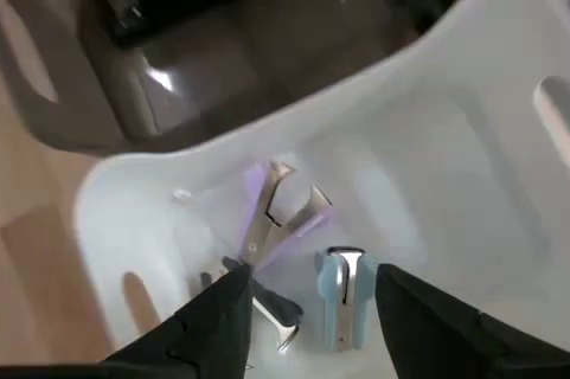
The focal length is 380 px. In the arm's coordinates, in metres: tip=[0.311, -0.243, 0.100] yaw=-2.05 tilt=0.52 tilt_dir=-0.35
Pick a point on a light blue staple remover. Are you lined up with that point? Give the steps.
Light blue staple remover: pixel (345, 265)
Where the gripper would land: (315, 277)
Offset right in the picture ≈ 0.014 m
Offset up in the picture ≈ 0.006 m
Picture right, in the arm's axes = (cos(yaw), sin(yaw)) = (cos(-2.05), sin(-2.05)) = (-0.461, -0.887)
Picture up, in the arm's axes = (-sin(yaw), cos(yaw)) = (0.887, -0.461)
Move = offset right · picture right + offset up · picture up = 0.014 · (-0.461, -0.887) + 0.006 · (0.887, -0.461) = (-0.001, -0.015) m
New position = tip + move = (0.311, -0.243) + (-0.001, -0.015) = (0.310, -0.258) m
Length of the move = √((-0.001)² + (-0.015)²) = 0.015 m
Lined up (within 0.02 m)? 0.015 < 0.02, so yes
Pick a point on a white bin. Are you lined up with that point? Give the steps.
White bin: pixel (482, 175)
Where the gripper would land: (315, 277)
Offset right in the picture ≈ 0.092 m
Offset up in the picture ≈ 0.056 m
Picture right, in the arm's axes = (cos(yaw), sin(yaw)) = (cos(-2.05), sin(-2.05)) = (-0.461, -0.887)
Picture up, in the arm's axes = (-sin(yaw), cos(yaw)) = (0.887, -0.461)
Move = offset right · picture right + offset up · picture up = 0.092 · (-0.461, -0.887) + 0.056 · (0.887, -0.461) = (0.007, -0.107) m
New position = tip + move = (0.311, -0.243) + (0.007, -0.107) = (0.318, -0.350) m
Length of the move = √(0.007² + (-0.107)²) = 0.107 m
Lined up (within 0.02 m)? 0.107 ≥ 0.02, so no
